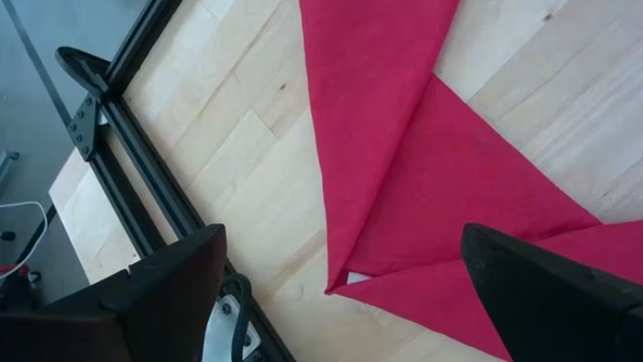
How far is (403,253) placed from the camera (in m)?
0.25

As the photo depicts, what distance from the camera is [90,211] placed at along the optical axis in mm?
432

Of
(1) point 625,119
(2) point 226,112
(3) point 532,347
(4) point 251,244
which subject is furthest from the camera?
(2) point 226,112

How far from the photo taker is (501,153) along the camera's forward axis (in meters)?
0.23

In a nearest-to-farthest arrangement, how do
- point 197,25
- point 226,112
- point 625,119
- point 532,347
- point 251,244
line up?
point 532,347
point 625,119
point 251,244
point 226,112
point 197,25

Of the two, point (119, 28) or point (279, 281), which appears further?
point (119, 28)

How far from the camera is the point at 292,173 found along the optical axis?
0.999 feet

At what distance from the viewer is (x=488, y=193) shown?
0.23 meters

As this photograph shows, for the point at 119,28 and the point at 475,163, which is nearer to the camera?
the point at 475,163

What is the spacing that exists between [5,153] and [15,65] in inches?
24.23

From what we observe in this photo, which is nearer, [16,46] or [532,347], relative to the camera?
[532,347]

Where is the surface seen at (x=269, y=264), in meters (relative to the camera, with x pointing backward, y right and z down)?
(-0.310, -0.046, 0.074)

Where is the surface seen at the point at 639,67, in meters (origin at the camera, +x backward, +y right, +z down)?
(-0.204, 0.183, -0.065)

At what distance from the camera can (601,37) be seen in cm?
21.2

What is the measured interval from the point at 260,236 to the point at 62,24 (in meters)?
2.59

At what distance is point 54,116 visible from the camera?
6.935 feet

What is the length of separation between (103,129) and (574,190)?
0.46 m

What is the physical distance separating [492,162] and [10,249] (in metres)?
3.04

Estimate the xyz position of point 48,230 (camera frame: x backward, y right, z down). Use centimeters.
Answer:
(-209.8, -167.6, 30.2)

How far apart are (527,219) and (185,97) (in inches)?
13.00

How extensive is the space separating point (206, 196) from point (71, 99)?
223.7 centimetres

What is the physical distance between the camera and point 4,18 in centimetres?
247.0

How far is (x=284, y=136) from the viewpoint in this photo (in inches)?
12.22
